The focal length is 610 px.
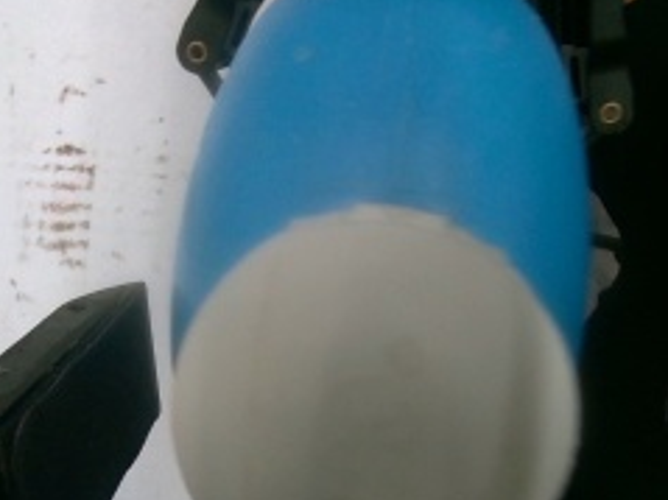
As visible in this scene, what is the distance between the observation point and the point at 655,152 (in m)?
0.440

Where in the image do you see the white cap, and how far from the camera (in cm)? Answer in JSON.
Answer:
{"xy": [373, 398], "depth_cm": 5.5}

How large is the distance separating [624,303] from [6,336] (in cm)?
43.5

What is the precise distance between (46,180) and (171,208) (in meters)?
0.076

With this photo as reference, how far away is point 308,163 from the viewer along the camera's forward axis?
0.061m

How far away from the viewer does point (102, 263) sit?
36.6cm

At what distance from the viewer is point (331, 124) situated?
0.064 m

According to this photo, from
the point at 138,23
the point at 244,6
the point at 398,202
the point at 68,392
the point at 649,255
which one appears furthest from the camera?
the point at 649,255

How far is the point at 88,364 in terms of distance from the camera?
96 millimetres

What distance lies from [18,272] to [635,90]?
43.7cm

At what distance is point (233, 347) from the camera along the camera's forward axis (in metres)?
0.056

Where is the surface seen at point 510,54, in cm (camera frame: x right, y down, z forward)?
(2.1, -2.3, 7.1)

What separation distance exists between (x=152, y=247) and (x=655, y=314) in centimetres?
36.1

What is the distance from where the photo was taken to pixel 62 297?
0.368m

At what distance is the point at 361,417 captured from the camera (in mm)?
54

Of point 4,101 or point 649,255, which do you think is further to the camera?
point 649,255

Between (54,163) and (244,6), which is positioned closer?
(244,6)

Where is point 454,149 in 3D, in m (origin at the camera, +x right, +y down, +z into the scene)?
(0.012, -0.010, 0.062)
